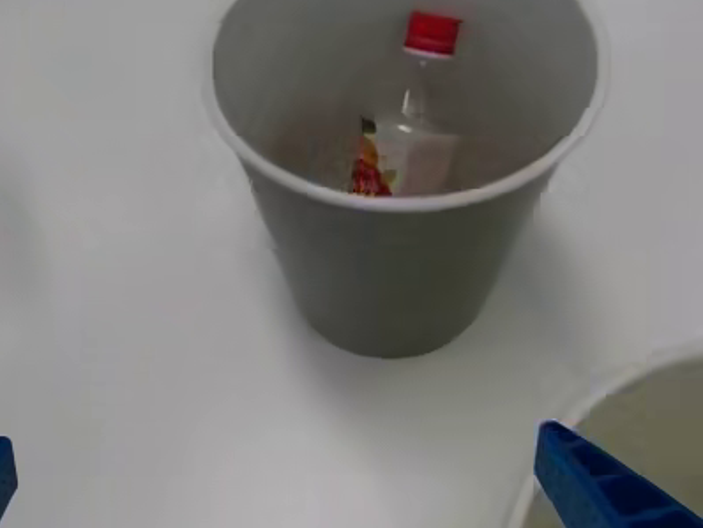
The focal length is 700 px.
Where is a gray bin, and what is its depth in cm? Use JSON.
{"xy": [387, 285], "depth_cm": 39.3}
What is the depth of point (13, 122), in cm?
67.4
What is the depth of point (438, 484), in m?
0.460
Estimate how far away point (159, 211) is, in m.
0.603
